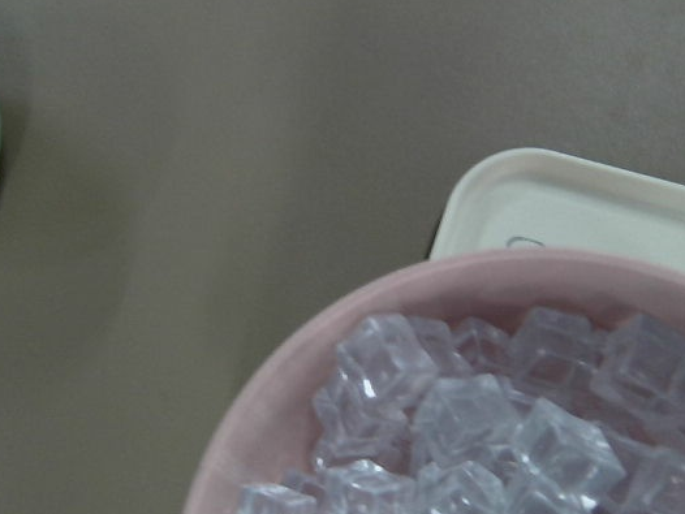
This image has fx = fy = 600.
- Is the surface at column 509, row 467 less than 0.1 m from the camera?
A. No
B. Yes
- A. No
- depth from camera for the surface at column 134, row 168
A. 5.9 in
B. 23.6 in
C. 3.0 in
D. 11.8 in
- D. 11.8 in
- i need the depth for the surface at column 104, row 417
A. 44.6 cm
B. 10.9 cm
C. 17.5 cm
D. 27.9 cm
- D. 27.9 cm
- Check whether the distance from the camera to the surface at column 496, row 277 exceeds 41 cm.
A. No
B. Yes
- A. No
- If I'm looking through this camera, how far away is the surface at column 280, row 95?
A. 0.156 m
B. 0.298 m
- B. 0.298 m
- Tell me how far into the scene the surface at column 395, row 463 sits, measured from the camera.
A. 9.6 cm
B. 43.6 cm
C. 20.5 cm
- C. 20.5 cm
